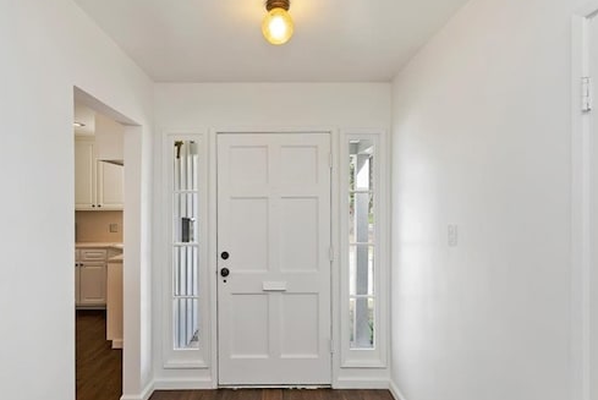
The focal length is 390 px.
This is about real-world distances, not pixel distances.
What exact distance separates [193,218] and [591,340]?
104 inches

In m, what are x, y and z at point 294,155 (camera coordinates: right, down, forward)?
(-0.05, -0.36, 3.22)

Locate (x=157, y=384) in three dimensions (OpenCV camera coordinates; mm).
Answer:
(-1155, 1502, 3046)

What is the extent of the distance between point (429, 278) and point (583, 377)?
1.17m

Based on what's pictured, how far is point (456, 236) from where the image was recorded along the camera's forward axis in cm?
208

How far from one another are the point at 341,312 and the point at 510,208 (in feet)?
6.17

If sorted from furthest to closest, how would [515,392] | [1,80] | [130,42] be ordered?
[130,42] → [515,392] → [1,80]

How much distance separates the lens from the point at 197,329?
124 inches

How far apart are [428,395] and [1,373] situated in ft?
7.31

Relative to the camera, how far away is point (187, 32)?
223 cm

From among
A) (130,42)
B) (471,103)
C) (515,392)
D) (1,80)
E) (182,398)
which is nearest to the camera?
(1,80)

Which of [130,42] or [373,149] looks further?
[373,149]

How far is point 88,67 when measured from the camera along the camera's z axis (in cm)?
199

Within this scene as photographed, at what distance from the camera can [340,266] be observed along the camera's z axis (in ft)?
10.6

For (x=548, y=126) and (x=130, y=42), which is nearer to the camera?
(x=548, y=126)

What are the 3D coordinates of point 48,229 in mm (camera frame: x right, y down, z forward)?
(-1086, 127, 1606)

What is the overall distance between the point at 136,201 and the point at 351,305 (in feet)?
6.26

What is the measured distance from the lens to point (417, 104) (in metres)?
2.69

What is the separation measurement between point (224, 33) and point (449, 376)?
7.48ft

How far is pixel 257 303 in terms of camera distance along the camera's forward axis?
318 centimetres

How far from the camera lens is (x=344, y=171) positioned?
3223 mm

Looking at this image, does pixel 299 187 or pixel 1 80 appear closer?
pixel 1 80

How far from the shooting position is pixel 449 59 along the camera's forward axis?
222 centimetres
